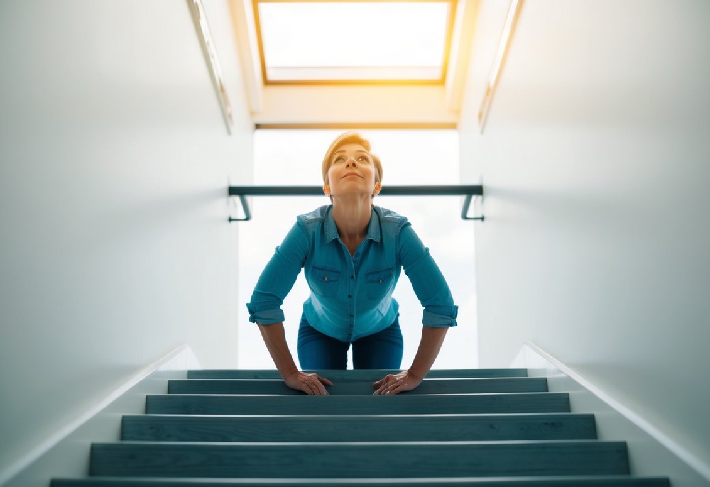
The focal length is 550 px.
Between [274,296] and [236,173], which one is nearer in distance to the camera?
[274,296]

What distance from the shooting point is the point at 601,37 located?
178 cm

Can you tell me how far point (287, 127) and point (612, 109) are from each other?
4063mm

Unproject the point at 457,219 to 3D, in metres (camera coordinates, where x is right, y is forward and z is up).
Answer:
(0.95, 5.12, 0.22)

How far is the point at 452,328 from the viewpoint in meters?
5.02

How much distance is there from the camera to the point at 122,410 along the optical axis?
1.73 meters

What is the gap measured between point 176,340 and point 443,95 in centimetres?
375

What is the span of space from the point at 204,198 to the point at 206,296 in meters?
0.59

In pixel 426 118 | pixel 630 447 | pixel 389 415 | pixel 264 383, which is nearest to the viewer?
pixel 630 447

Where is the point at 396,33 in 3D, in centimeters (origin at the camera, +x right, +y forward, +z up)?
(38, 500, 190)

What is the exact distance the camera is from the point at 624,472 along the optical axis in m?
1.43

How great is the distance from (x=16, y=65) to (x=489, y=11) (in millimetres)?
3374

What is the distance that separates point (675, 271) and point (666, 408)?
0.34 meters

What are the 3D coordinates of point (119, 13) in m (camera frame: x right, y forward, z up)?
(-0.79, 1.85, 0.77)

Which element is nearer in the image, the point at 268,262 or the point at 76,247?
the point at 76,247

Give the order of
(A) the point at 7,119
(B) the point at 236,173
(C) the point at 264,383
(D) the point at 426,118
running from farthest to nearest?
1. (D) the point at 426,118
2. (B) the point at 236,173
3. (C) the point at 264,383
4. (A) the point at 7,119

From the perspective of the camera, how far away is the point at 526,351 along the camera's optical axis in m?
2.68

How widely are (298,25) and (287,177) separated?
4.62 feet

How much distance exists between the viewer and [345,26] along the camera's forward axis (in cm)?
492

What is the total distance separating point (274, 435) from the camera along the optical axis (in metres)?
1.60

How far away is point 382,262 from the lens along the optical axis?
2.00m

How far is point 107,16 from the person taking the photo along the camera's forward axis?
5.73 feet

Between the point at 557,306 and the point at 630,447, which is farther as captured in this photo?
the point at 557,306
